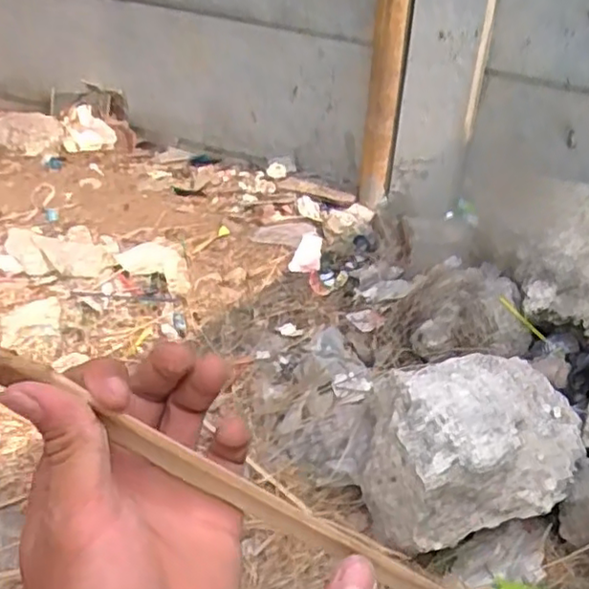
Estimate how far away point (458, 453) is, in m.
0.895
